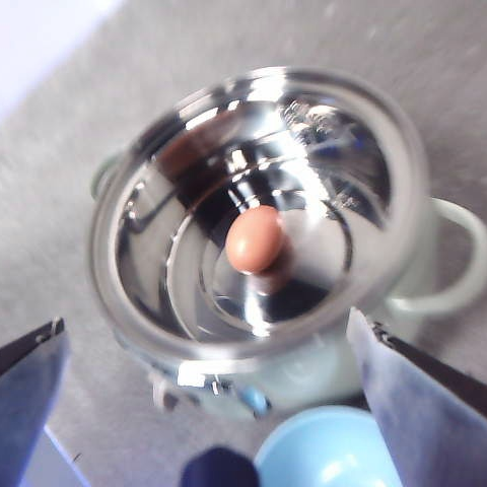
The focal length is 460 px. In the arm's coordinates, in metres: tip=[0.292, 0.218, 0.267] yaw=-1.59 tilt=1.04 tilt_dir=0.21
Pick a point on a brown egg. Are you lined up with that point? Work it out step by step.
Brown egg: at (255, 240)
Where the gripper would land if lowered vertically: (328, 472)
Gap right in the picture ≈ -0.024 m
Gap up in the picture ≈ 0.145 m
Picture right, in the arm's axes = (cos(yaw), sin(yaw)) = (cos(-1.59), sin(-1.59)) = (-0.019, -1.000)
Picture up, in the arm's axes = (-sin(yaw), cos(yaw)) = (1.000, -0.019)
Move = gap right · picture right + gap up · picture up = -0.024 · (-0.019, -1.000) + 0.145 · (1.000, -0.019) = (0.145, 0.021) m
Target = tip + move = (0.292, 0.218) + (0.145, 0.021) = (0.437, 0.239) m
Length of the move = √(0.145² + 0.021²) = 0.147 m
Lined up (within 0.02 m)? 0.147 ≥ 0.02, so no
